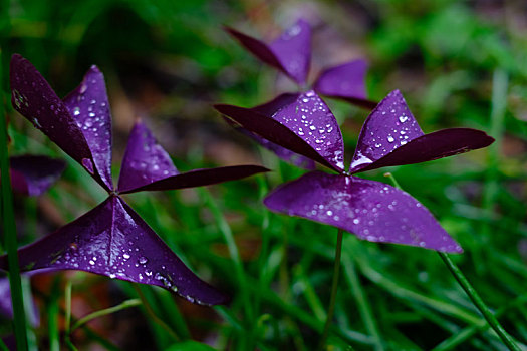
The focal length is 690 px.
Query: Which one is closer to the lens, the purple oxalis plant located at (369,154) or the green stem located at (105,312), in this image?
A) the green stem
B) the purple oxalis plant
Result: B)
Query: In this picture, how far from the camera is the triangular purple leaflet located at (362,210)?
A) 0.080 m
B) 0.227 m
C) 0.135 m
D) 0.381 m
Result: C)
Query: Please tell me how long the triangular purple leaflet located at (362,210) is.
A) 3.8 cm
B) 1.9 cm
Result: A)
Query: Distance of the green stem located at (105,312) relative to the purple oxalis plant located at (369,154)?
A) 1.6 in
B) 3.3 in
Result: B)
